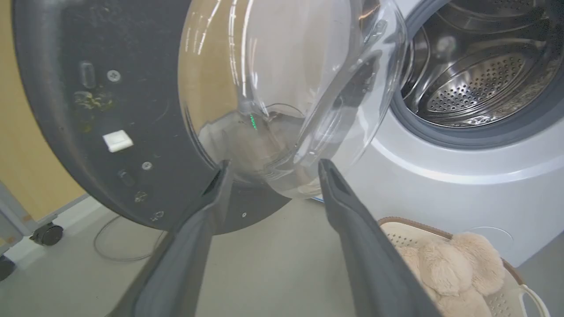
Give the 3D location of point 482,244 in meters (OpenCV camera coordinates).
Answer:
(0.415, 0.186, 0.419)

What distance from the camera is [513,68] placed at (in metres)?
0.568

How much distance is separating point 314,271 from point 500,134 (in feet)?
1.728

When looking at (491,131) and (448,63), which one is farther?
(448,63)

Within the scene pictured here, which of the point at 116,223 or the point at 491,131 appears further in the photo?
the point at 116,223

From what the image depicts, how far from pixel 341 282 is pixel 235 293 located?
264mm

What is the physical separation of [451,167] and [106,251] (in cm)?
94.0

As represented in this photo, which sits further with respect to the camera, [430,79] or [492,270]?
[430,79]

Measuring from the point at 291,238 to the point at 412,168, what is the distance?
382 millimetres

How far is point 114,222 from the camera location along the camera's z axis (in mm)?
685

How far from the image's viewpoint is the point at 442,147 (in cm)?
48.5

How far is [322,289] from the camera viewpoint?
0.525m

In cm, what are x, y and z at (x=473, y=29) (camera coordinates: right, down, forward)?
(55.9, -36.0, 58.6)

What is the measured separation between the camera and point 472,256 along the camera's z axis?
1.393 ft

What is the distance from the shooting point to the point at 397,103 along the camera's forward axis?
47.4cm

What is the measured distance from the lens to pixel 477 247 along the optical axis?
41.9cm

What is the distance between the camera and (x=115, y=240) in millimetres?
629
